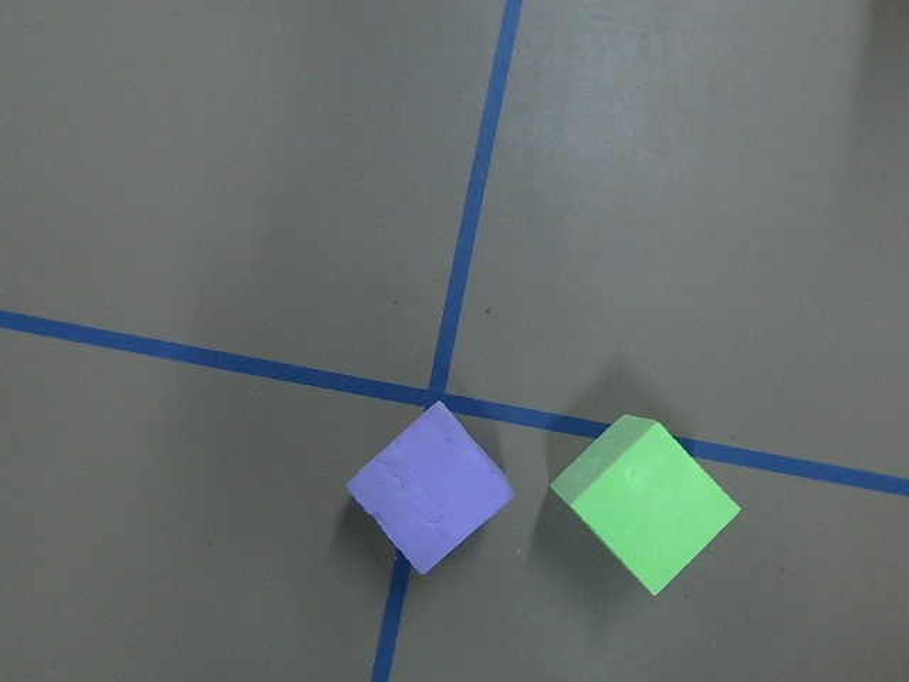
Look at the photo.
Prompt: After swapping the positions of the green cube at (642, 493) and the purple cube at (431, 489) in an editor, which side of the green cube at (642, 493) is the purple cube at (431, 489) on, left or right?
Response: right

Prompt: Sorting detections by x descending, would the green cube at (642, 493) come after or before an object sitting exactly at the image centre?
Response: before

